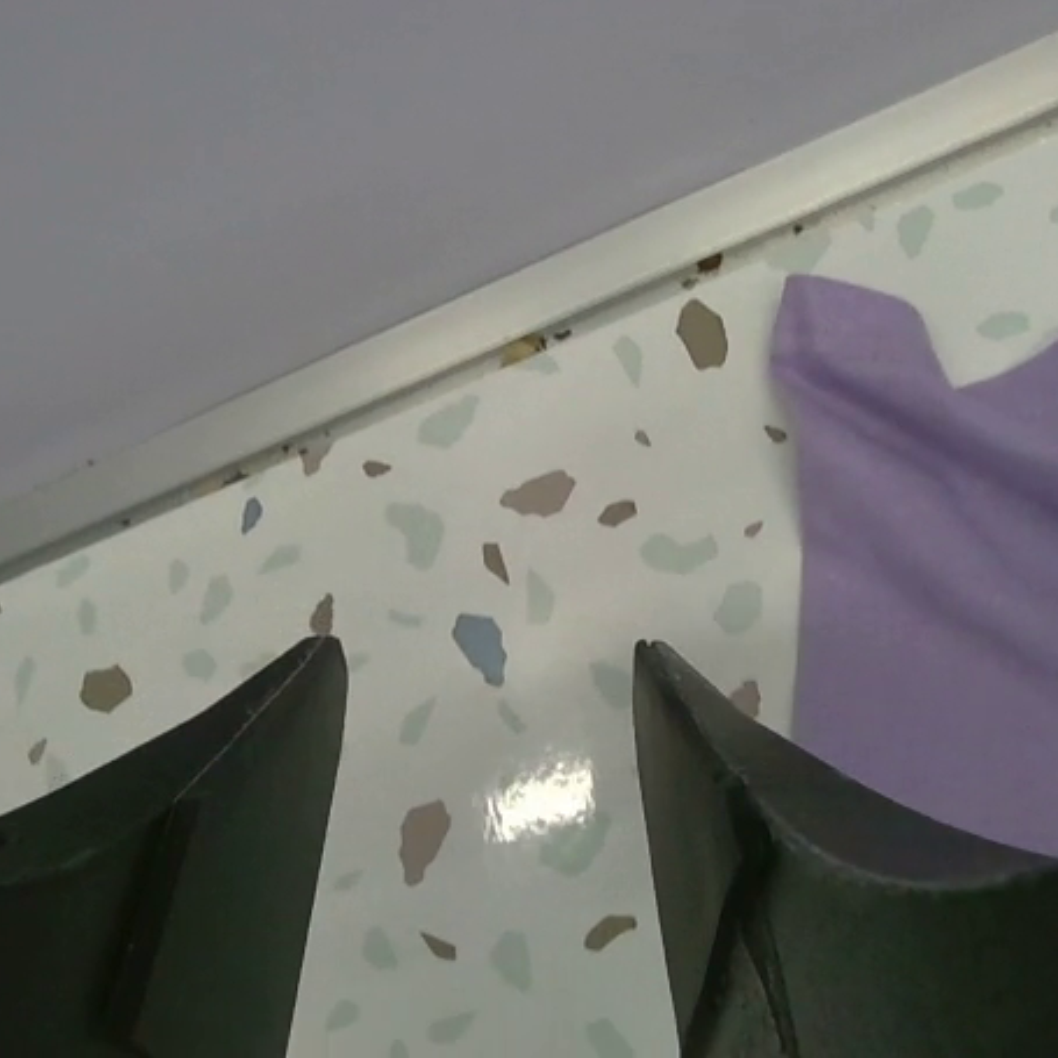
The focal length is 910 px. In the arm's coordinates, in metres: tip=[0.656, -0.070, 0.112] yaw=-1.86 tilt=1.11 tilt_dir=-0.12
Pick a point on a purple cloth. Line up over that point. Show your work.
Purple cloth: pixel (1035, 603)
Spot straight below the gripper: (612, 683)
Gap right in the picture ≈ 0.100 m
Gap up in the picture ≈ 0.017 m
Picture right, in the arm's axes = (cos(yaw), sin(yaw)) = (cos(-1.86), sin(-1.86)) = (-0.285, -0.958)
Picture up, in the arm's axes = (-sin(yaw), cos(yaw)) = (0.958, -0.285)
Move = gap right * picture right + gap up * picture up = 0.100 * (-0.285, -0.958) + 0.017 * (0.958, -0.285) = (-0.012, -0.101) m
New position = tip + move = (0.656, -0.070) + (-0.012, -0.101) = (0.644, -0.171) m
Distance to move = sqrt((-0.012)^2 + (-0.101)^2) = 0.102 m
Lined up before moving (within 0.02 m)? 0.102 >= 0.02, so no
